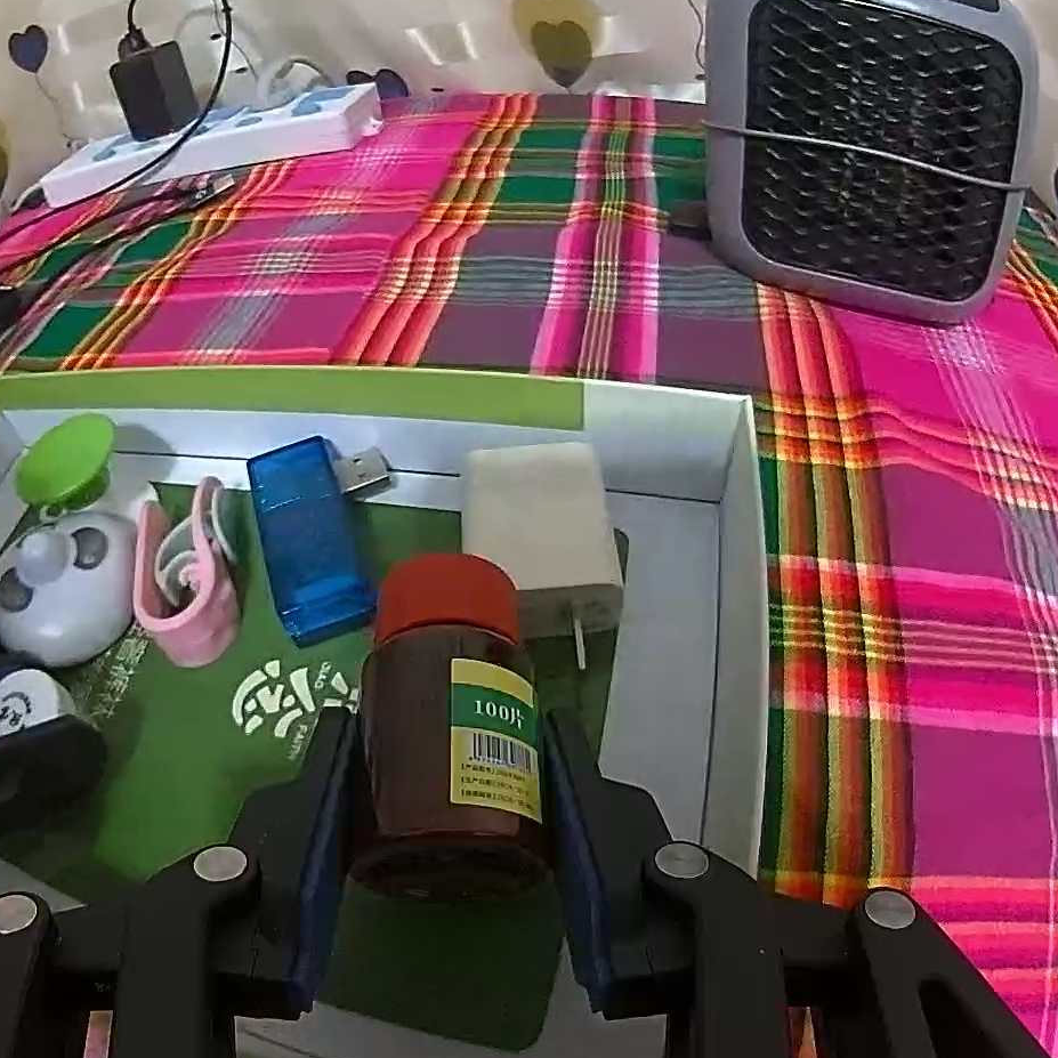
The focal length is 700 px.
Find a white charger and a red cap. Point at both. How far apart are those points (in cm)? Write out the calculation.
White charger: at (542, 503), depth ≈ 14.8 cm
Red cap: at (449, 599), depth ≈ 11.8 cm
Gap in the image plane ≈ 2.7 cm
Depth gap = 14.8 − 11.8 = 3.0 cm
Straight-line distance = √(gap in the image plane² + depth gap²) = √(2.7² + 3.0²) = 4.0 cm
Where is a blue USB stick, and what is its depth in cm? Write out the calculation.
Position in the image: (315, 544)
Opposite edges: (263, 555), (353, 528)
Size in pixels = √((353 − 263)² + (555 − 528)²) = 94 px
True size ≈ 2.1 cm
Depth = focal length × true size / size in pixels = 700 × 2.1 / 94 = 15.6 cm
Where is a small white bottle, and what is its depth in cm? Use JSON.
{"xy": [17, 708], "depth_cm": 13.3}
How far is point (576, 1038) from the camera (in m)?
0.099
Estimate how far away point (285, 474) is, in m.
0.171
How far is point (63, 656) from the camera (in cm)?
15.7
